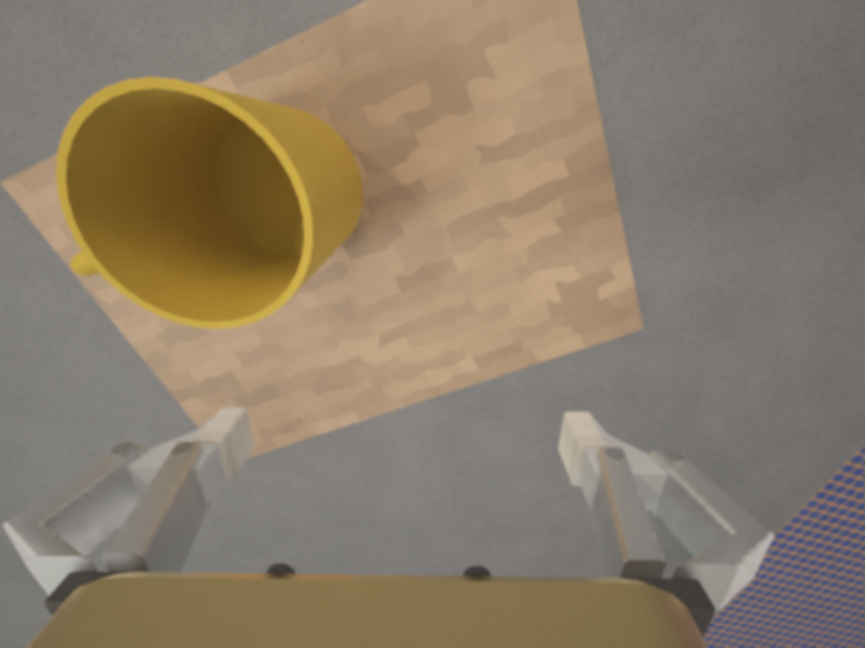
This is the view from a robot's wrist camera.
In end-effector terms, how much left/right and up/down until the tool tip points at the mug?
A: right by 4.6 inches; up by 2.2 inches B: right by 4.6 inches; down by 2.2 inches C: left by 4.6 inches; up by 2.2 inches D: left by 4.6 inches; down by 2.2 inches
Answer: C
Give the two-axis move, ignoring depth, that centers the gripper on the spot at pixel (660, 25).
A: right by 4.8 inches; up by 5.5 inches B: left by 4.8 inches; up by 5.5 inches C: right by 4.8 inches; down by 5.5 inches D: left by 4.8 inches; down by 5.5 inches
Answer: A
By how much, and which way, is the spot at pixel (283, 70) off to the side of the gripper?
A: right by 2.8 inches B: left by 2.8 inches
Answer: B
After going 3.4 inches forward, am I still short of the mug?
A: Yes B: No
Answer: A
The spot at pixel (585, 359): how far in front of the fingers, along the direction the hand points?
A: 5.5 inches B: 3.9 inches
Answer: A
